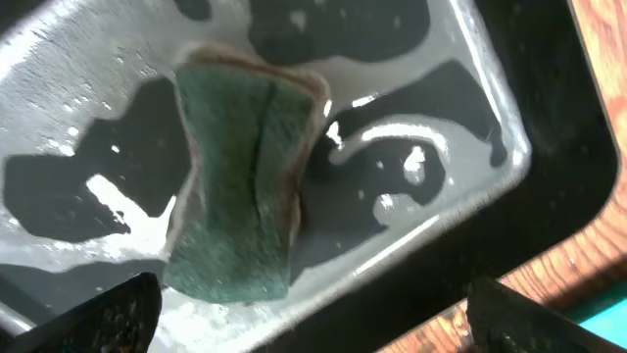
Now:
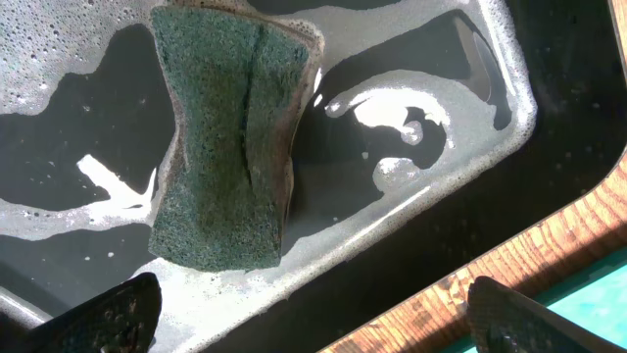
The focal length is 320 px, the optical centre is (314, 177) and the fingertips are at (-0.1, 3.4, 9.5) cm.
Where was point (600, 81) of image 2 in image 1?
[585, 128]
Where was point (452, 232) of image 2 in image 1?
[452, 266]
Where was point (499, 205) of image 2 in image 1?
[497, 240]
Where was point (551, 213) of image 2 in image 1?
[551, 245]
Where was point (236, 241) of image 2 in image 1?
[245, 275]
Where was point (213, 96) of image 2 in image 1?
[227, 144]
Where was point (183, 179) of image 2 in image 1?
[198, 217]
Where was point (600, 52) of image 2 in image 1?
[582, 102]
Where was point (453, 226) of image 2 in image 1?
[453, 259]
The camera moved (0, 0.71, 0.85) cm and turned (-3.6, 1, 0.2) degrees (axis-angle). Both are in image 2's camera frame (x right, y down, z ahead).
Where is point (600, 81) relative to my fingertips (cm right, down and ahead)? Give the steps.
Match in image 1: (585, 128)
Lens distortion: small
Corrected for the turn = (585, 128) rotated by (3.6, -1, -0.2) degrees = (578, 107)
Disparity in y = 107 − 81 = 26 px
Pixels from centre = 107 − 177 = -70 px
Depth = (focal length × move down − pixels from centre × move ahead) ÷ disparity = (320 × 0.71 − (-70) × 0.85) ÷ 26 = (227.2 − (-59.5)) ÷ 26 = 286.7 ÷ 26 = 11.0 cm
Right of the camera ≈ 10.0 cm
Down from the camera ≈ -3.3 cm
Offset = (right, down, depth) − fingertips = (10.0, -3.3, 11.0) − (-0.1, 3.4, 9.5) = (10.1, -6.7, 1.5) cm
Would closing now pinch that exact spot? no
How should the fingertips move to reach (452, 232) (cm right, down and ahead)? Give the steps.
Match in image 1: (452, 266)
Lens distortion: small
Corrected for the turn = (452, 266) rotated by (3.6, -1, -0.2) degrees = (444, 244)
Disparity in y = 244 − 232 = 12 px
Pixels from centre = 244 − 177 = 67 px
Depth = (focal length × move down − pixels from centre × move ahead) ÷ disparity = (320 × 0.71 − 67 × 0.85) ÷ 12 = (227.2 − 56.95) ÷ 12 = 170.25 ÷ 12 = 14.2 cm
Right of the camera = (x − centre x) × depth ÷ focal length = (452 − 314) × 14.2 ÷ 320 = 6.1 cm
Down from the camera = (y − centre y) × depth ÷ focal length = (232 − 177) × 14.2 ÷ 320 = 2.4 cm
Offset = (right, down, depth) − fingertips = (6.1, 2.4, 14.2) − (-0.1, 3.4, 9.5) = (6.2, -1.0, 4.7) cm
Would closing now pinch that exact spot? no
